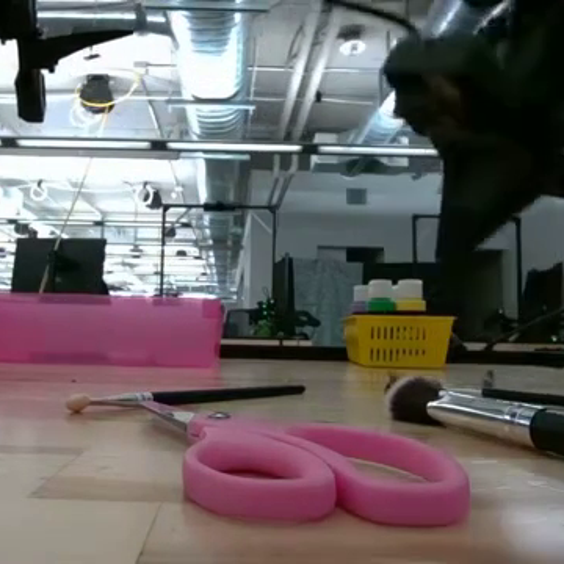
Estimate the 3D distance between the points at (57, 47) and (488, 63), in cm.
32.3
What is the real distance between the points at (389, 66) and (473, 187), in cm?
9.0
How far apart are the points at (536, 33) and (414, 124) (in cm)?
10.0
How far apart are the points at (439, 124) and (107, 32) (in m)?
0.275
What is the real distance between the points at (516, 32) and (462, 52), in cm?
8.3
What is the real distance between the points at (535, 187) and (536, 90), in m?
0.055
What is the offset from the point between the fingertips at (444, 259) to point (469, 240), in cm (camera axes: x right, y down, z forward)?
1.0, -1.1, -1.2
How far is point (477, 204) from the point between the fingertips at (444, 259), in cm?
4.0
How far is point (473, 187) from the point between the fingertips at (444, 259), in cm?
4.7
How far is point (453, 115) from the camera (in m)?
0.349
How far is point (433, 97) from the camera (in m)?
0.334
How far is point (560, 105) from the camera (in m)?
0.279
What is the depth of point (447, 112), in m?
0.347
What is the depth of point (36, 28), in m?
0.417
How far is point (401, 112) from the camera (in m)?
0.357
